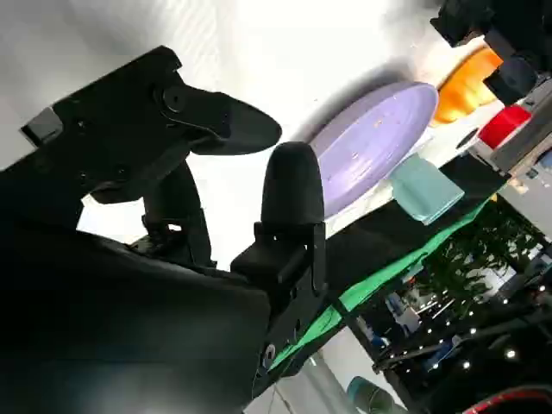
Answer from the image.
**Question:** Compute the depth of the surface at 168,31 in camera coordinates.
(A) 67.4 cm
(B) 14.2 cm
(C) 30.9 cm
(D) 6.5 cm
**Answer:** (B)

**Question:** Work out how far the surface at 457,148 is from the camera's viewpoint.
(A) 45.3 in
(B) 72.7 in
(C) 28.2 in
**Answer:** (C)

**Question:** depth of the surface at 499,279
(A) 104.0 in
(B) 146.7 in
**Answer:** (B)

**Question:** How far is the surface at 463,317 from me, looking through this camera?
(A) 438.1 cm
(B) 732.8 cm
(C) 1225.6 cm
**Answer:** (A)

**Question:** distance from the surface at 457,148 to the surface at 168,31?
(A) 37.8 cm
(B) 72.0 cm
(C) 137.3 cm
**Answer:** (B)

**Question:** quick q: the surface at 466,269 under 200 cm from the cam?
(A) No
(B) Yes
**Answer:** (A)

